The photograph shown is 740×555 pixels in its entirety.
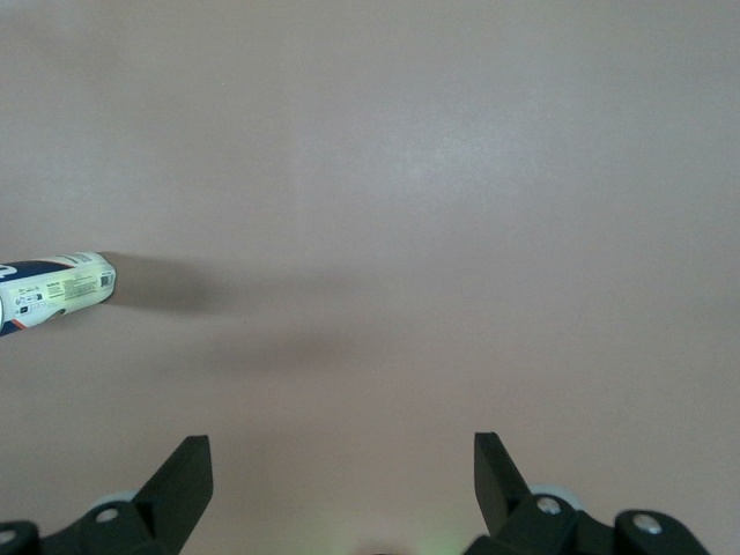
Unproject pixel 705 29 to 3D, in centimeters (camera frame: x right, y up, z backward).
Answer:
(43.8, 32.8, -58.4)

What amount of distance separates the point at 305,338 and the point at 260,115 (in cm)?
31.4

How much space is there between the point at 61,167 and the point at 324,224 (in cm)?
36.8

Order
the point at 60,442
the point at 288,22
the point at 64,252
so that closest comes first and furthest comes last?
the point at 288,22 < the point at 64,252 < the point at 60,442

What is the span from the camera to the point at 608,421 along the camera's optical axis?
2.190ft

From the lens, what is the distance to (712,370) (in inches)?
25.81

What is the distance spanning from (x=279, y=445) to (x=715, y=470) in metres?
0.667

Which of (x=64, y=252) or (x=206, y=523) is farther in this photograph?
(x=206, y=523)

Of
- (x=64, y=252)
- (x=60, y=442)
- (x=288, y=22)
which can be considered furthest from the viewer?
(x=60, y=442)

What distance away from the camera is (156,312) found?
0.640 meters

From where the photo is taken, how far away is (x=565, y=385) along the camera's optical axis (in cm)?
65.9

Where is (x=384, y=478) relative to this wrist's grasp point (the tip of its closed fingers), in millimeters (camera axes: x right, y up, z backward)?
(29, -244, -517)

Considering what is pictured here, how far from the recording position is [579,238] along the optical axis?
62.6cm

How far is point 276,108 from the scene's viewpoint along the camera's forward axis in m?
0.598

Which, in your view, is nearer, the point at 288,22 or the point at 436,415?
the point at 288,22

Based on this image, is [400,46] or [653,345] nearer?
[400,46]

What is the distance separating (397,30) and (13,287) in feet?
1.756

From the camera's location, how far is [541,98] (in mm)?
597

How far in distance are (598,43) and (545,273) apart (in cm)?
31.2

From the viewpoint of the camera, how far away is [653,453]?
67.6cm

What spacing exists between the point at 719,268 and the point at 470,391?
396 mm

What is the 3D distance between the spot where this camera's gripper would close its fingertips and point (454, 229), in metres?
0.493

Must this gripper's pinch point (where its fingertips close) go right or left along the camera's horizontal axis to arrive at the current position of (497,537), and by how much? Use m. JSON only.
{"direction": "right", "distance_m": 0.035}

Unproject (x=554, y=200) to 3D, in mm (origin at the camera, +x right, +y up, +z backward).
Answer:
(252, 109, -618)

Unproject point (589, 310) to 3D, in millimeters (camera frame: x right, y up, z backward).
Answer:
(312, -45, -642)

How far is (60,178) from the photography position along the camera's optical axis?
61.0 centimetres

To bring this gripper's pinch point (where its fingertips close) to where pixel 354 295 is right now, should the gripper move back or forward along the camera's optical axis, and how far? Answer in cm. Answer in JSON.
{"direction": "forward", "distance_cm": 47.3}
